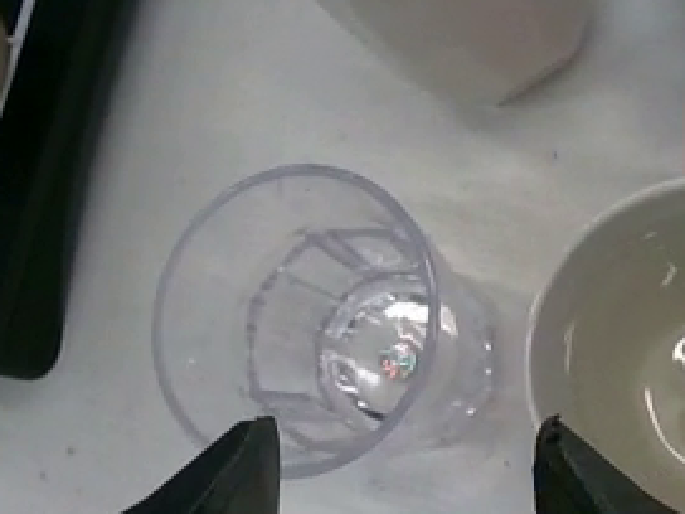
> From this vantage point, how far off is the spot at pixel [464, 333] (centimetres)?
about 31 centimeters
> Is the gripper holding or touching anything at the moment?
No, nothing
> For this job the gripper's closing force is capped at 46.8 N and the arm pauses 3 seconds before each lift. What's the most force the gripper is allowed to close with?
The closing force is capped at 46.8 N.
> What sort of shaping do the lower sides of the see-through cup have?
They have flat, angled facets with visible edges between them.
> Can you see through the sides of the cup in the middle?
Yes, it's transparent
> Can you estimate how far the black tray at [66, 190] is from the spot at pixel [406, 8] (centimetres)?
about 18 centimeters
